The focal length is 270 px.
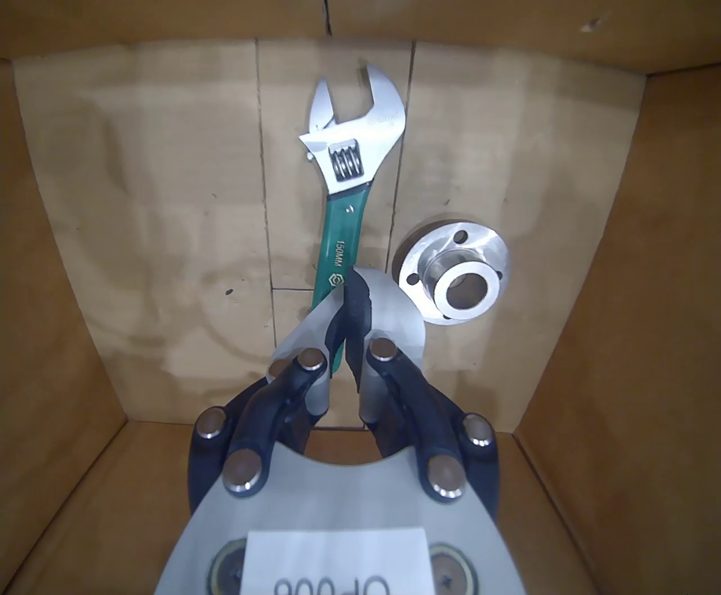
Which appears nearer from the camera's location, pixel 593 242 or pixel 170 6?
pixel 170 6

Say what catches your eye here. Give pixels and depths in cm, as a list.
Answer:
- round metal flange [454,272]: 12.3 cm
- box floor [141,198]: 12.5 cm
- adjustable wrench [352,168]: 12.1 cm

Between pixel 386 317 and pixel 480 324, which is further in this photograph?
pixel 480 324

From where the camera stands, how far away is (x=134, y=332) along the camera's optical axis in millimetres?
154

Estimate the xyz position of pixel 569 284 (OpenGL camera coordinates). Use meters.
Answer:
(0.126, 0.000, -0.150)

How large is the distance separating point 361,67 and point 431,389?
12.6 cm

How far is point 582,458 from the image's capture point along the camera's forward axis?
14.3 centimetres

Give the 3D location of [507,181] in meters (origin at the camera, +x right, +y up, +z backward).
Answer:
(0.075, 0.050, -0.126)

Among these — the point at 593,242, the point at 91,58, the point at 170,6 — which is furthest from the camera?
the point at 593,242

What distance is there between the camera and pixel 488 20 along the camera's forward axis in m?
0.08

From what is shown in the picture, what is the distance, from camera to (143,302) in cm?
14.7

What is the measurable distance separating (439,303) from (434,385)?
72 mm

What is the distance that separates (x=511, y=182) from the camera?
12.6 centimetres

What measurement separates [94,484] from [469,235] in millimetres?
258

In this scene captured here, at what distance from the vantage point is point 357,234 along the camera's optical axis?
13.2cm

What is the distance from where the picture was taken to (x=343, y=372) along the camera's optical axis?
0.564 ft

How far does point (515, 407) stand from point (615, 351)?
8.1 cm

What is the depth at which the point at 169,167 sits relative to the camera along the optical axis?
0.12 meters
